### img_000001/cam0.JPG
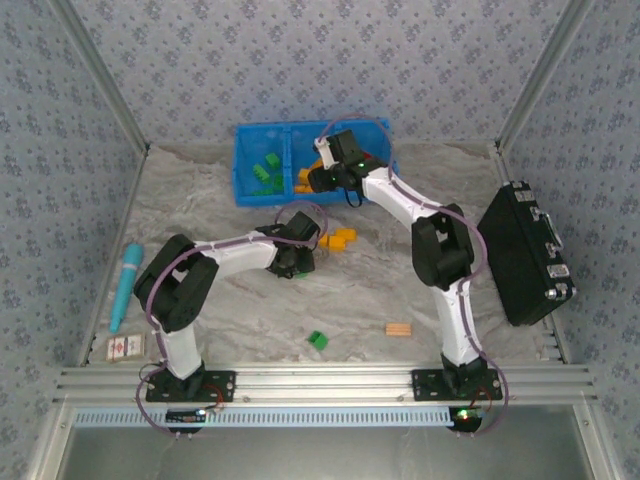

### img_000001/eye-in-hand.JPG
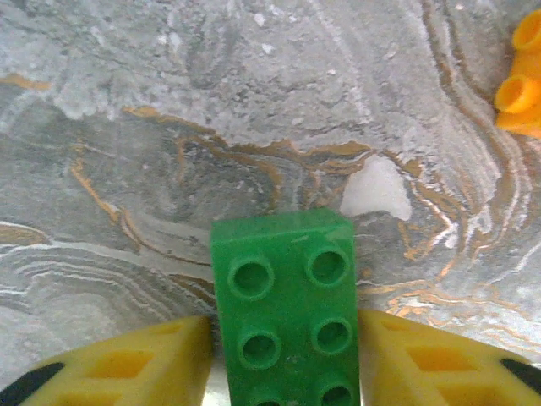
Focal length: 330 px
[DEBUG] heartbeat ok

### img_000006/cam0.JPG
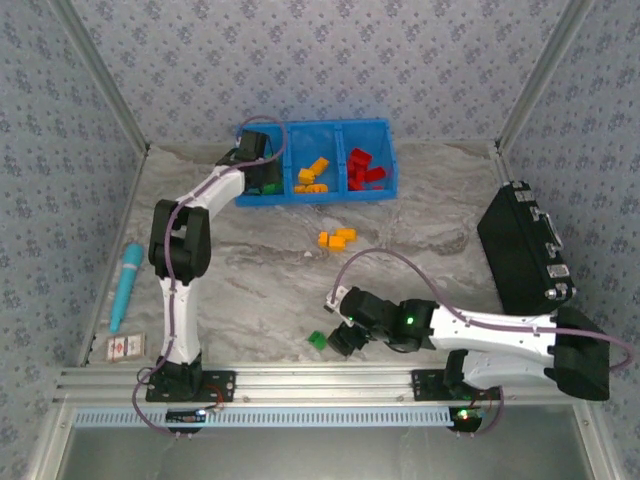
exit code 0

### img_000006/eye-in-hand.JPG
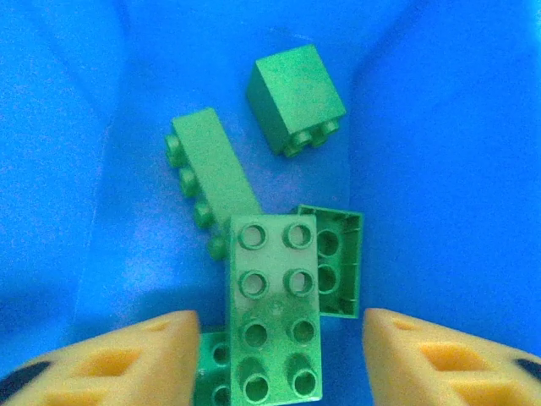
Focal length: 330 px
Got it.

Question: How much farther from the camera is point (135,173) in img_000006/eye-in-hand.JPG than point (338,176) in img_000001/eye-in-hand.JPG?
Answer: 6.9 cm

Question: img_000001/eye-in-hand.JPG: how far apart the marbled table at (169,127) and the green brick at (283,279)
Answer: approximately 4.6 cm

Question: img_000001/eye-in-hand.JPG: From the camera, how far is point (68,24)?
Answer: approximately 7.4 cm

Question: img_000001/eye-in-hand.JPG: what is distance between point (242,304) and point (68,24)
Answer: approximately 7.4 cm

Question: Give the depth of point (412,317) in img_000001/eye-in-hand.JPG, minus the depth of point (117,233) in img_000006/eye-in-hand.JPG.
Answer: -5.1 cm

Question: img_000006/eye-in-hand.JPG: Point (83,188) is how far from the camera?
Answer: approximately 14.0 cm

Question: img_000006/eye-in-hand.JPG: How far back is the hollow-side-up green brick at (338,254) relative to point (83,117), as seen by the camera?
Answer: approximately 2.1 cm

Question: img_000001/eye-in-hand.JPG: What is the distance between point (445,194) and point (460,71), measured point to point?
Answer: approximately 3.5 cm

